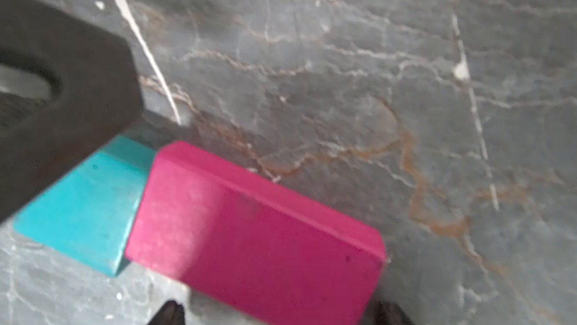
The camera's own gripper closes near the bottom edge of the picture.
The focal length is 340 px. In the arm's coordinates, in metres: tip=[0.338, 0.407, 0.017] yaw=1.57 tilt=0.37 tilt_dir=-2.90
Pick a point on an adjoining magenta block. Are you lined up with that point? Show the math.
Adjoining magenta block: at (252, 245)
Going straight down, the gripper lands at: (289, 316)
Gap right in the picture: about -0.008 m
Gap up in the picture: about 0.025 m
Picture right, in the arm's axes = (cos(yaw), sin(yaw)) = (cos(1.57), sin(1.57)) = (0.001, 1.000)
Picture up, in the arm's axes = (-sin(yaw), cos(yaw)) = (-1.000, 0.001)
Move = gap right * picture right + gap up * picture up = -0.008 * (0.001, 1.000) + 0.025 * (-1.000, 0.001) = (-0.025, -0.008) m
Goal = tip + move = (0.338, 0.407) + (-0.025, -0.008) = (0.313, 0.399) m
Distance to move = sqrt((-0.025)^2 + (-0.008)^2) = 0.026 m
Lined up (within 0.02 m)? 0.026 >= 0.02, so no
